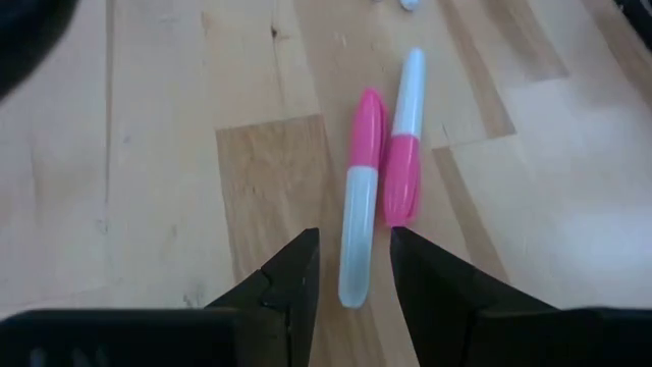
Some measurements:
Question: I need to know: is the spot at x=296, y=263 nearer the camera than the spot at x=520, y=180 is? Return JSON.
Answer: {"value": true}

Question: What's the distance from my viewpoint to the spot at x=180, y=111? (Unit: centimetres) Return JSON.
Answer: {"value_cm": 14.0}

Question: what depth is the spot at x=306, y=110 at
(Unit: centimetres) Return JSON.
Answer: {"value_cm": 14.6}

Question: Would you say the spot at x=478, y=250 is behind the spot at x=251, y=66, depth-wise, from the camera's view? Return JSON.
Answer: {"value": false}

